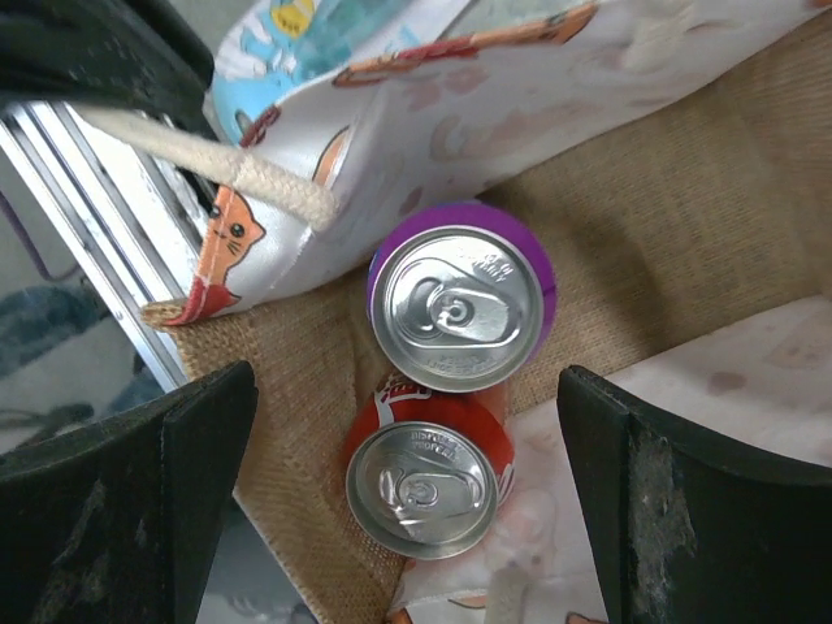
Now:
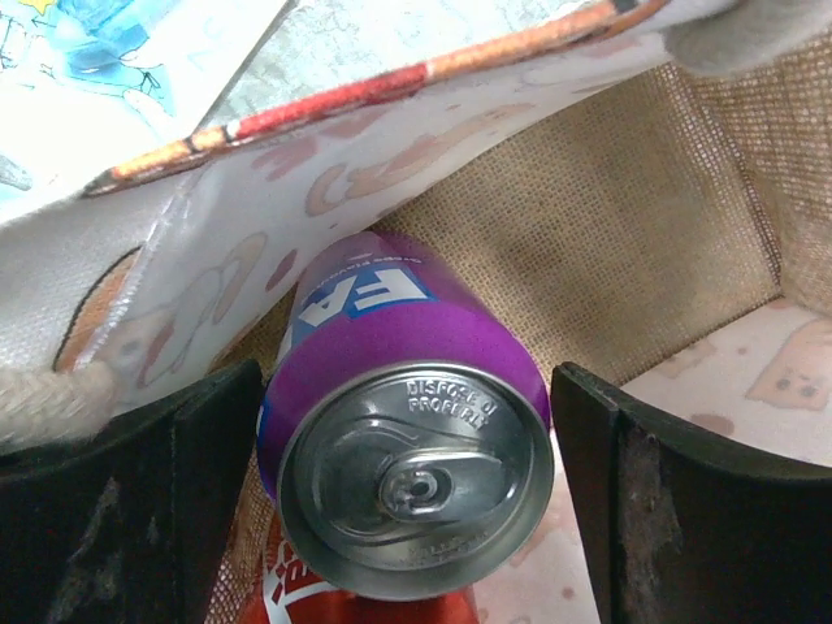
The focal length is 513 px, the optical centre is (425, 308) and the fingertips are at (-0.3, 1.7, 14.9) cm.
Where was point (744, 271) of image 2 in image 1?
[780, 267]
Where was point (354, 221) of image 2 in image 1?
[466, 183]
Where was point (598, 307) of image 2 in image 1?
[653, 283]
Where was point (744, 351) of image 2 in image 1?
[770, 328]
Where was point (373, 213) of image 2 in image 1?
[481, 180]
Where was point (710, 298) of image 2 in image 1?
[750, 286]
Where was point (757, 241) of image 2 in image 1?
[794, 244]
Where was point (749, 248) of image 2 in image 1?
[787, 249]
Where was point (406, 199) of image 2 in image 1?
[506, 176]
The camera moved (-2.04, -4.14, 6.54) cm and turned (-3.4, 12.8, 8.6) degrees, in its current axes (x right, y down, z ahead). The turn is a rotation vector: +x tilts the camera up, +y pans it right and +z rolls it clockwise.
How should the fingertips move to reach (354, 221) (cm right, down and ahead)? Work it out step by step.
Match in image 1: (466, 183)
Lens distortion: small
Without the rotation = (466, 183) rotated by (3.4, -12.8, -8.6) degrees = (329, 152)
Disparity in y = 152 − 221 = -69 px
Pixels from centre = 152 − 308 = -156 px
Depth = (focal length × move down − pixels from centre × move ahead) / disparity = (513 × (-4.14) − (-156) × 6.54) / (-69) = (-2123.82 − (-1020.24)) / (-69) = -1103.58 / (-69) = 16.0 cm
Right of the camera = (x − centre x) × depth / focal length = (354 − 425) × 16.0 / 513 = -2.2 cm
Down from the camera = (y − centre y) × depth / focal length = (221 − 308) × 16.0 / 513 = -2.7 cm
Offset = (right, down, depth) − fingertips = (-2.2, -2.7, 16.0) − (-0.3, 1.7, 14.9) = (-1.9, -4.4, 1.1) cm
If I closed now, would that point be between the fingertips? no
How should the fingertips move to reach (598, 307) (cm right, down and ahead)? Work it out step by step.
Match in image 1: (653, 283)
Lens distortion: small
Without the rotation = (653, 283) rotated by (3.4, -12.8, -8.6) degrees = (520, 232)
Disparity in x = 520 − 598 = -78 px
Pixels from centre = 520 − 425 = 95 px
Depth = (focal length × move right − pixels from centre × move ahead) / disparity = (513 × (-2.04) − 95 × 6.54) / (-78) = (-1046.52 − 621.3) / (-78) = -1667.82 / (-78) = 21.4 cm
Right of the camera = (x − centre x) × depth / focal length = (598 − 425) × 21.4 / 513 = 7.2 cm
Down from the camera = (y − centre y) × depth / focal length = (307 − 308) × 21.4 / 513 = 0.0 cm
Offset = (right, down, depth) − fingertips = (7.2, 0.0, 21.4) − (-0.3, 1.7, 14.9) = (7.5, -1.7, 6.5) cm
If I closed now, would that point be between the fingertips? no
